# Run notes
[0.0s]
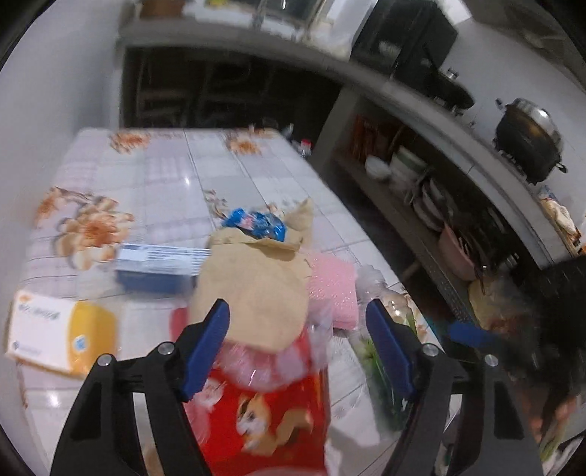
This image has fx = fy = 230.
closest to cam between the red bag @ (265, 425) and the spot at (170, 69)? red bag @ (265, 425)
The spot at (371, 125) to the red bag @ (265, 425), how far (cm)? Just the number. 111.3
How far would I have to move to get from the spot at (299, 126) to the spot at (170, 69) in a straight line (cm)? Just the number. 89.6
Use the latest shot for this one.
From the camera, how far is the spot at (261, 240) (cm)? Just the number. 23.3
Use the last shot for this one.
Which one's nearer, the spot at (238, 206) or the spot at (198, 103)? spot at (238, 206)
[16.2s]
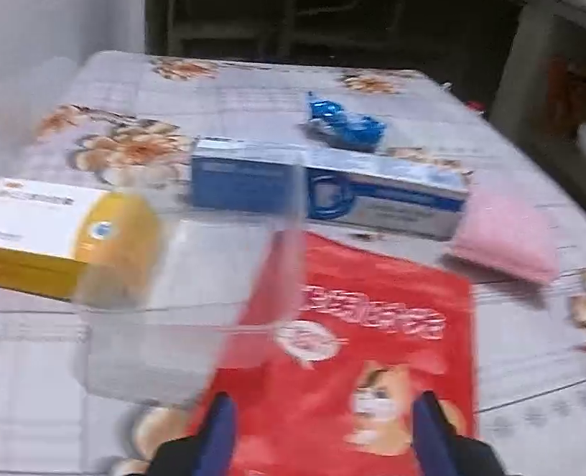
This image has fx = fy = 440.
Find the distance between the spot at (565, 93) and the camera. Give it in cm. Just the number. 91.1
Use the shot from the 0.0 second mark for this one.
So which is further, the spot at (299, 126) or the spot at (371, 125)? spot at (299, 126)
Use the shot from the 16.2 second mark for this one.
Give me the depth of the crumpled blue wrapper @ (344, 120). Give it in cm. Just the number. 40.8
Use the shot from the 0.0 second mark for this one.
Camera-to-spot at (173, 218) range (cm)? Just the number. 29.0
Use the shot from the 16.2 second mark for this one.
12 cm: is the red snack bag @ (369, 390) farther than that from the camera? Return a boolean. true
